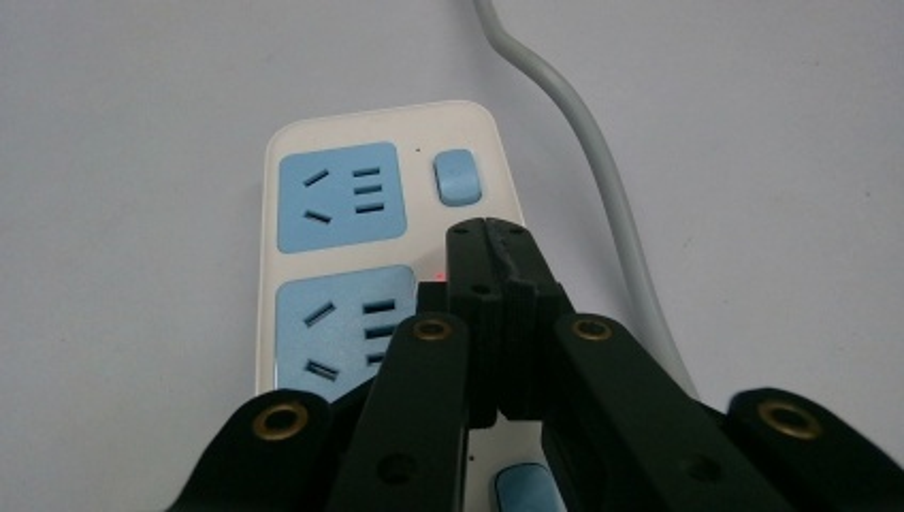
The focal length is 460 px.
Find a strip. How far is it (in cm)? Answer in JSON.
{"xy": [323, 129], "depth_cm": 14.1}
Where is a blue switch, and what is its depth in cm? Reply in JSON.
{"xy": [459, 176], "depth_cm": 12.9}
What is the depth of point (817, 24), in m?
0.20
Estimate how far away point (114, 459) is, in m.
0.12
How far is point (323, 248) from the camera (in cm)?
12.0
